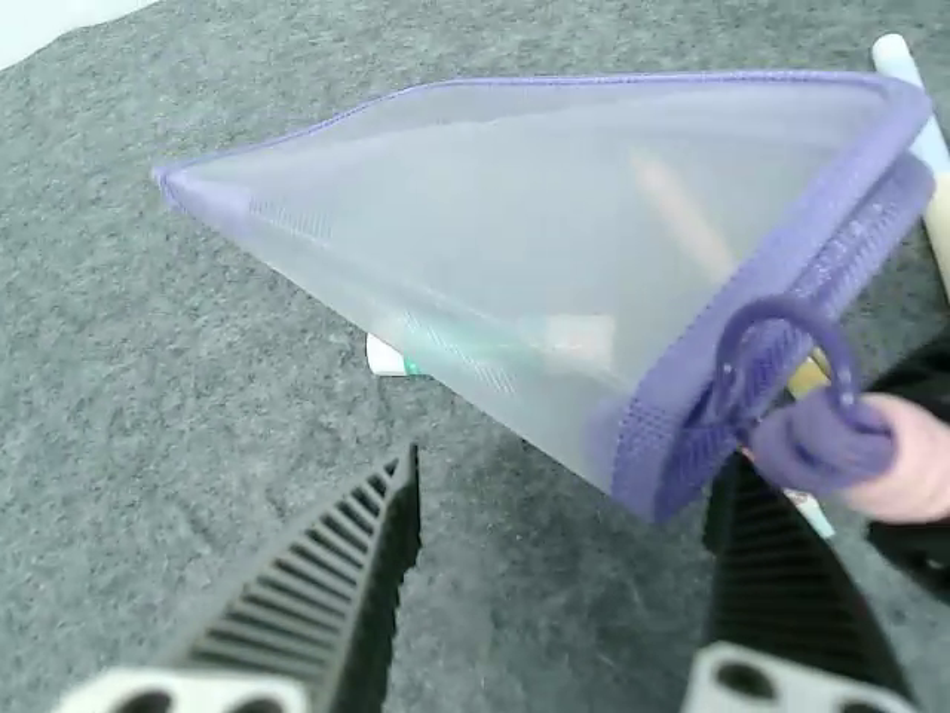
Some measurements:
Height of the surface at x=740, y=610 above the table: 114 mm
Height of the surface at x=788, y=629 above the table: 116 mm
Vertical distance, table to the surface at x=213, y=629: 128 mm
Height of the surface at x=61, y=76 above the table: 0 mm
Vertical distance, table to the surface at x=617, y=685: 0 mm
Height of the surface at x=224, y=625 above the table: 128 mm
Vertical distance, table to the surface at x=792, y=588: 111 mm
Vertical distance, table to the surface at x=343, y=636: 124 mm
